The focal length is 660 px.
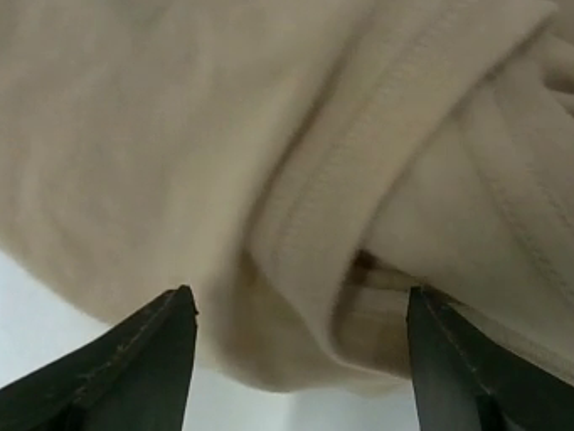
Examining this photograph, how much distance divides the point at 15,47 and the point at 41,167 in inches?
1.25

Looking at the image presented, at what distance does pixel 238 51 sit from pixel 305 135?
0.03m

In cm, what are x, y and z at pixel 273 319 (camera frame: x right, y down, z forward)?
(-0.3, 2.7, 17.4)

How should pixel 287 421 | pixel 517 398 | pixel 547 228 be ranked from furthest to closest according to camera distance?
pixel 287 421
pixel 547 228
pixel 517 398

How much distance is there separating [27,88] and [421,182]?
0.11 meters

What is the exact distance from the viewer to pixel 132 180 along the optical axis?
0.570 feet

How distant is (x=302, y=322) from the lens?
0.555 feet

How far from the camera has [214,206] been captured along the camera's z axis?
0.16 m

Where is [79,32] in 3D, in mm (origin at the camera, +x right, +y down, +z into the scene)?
(-52, -46, 171)

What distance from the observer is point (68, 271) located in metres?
0.20

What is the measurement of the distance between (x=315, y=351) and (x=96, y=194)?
2.84 inches

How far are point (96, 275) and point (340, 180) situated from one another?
0.08m

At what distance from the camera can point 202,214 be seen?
16.6 centimetres

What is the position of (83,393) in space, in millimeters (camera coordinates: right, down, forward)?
(-27, 24, 90)

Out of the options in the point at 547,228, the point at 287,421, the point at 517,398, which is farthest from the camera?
the point at 287,421

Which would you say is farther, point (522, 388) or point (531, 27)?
point (531, 27)

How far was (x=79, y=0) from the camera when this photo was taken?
0.17 meters

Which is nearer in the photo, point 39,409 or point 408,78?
point 39,409

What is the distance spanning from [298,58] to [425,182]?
0.129 ft

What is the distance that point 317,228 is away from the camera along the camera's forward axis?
0.15 meters

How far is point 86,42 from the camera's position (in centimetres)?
17.1

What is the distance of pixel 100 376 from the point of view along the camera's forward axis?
0.314 feet

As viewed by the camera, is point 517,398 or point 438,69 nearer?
point 517,398
